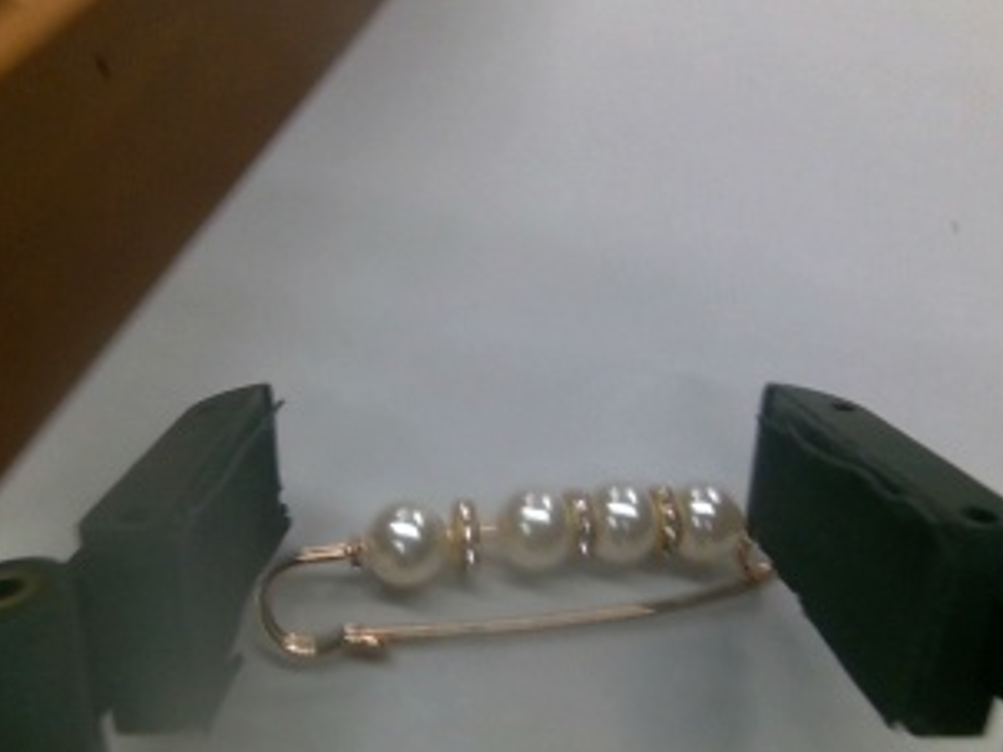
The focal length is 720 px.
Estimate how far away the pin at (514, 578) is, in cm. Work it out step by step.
Actual size ≈ 1.8 cm
Edges: (506, 508), (521, 630)
Size in the image = sqrt((521 - 506)^2 + (630 - 508)^2) = 123 px
Depth = focal length * actual size / size in the image = 720 * 1.8 / 123 = 10.5 cm
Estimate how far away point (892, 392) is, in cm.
12.9
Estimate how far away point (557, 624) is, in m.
0.104
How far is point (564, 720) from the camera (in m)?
0.097
